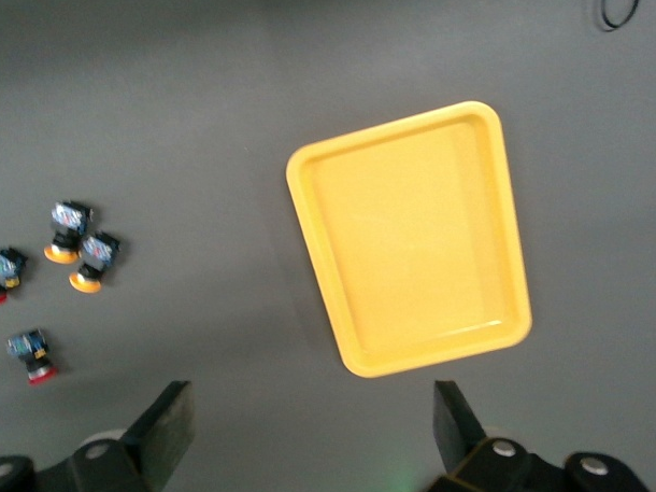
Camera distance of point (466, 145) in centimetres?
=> 52.4 cm
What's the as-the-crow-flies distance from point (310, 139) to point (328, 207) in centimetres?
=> 9.1 cm
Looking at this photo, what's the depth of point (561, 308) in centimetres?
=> 58.5 cm
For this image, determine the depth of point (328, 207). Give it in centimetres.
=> 55.5 cm
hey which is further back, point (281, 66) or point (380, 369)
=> point (380, 369)
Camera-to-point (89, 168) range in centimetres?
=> 56.0 cm
